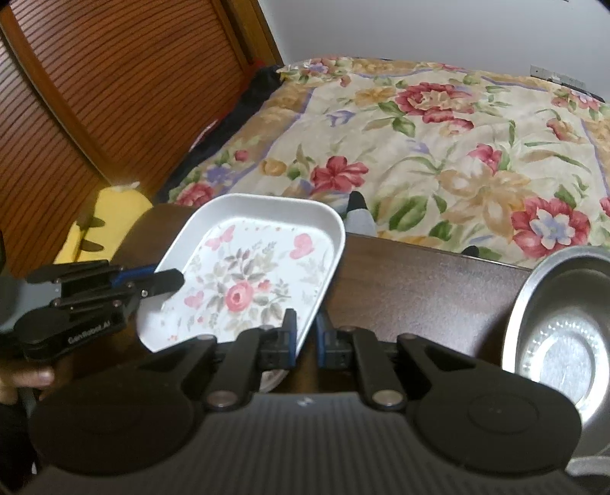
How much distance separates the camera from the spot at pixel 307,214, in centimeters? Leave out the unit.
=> 19
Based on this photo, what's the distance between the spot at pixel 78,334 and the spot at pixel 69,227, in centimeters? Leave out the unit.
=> 66
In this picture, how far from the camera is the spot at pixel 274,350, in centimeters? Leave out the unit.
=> 9
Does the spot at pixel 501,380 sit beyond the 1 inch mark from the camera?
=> Yes.
